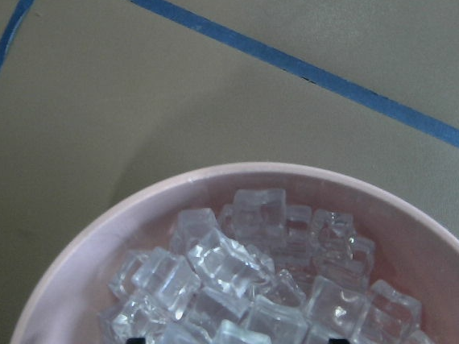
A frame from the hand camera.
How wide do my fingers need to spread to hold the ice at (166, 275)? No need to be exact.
Approximately 1 inch.

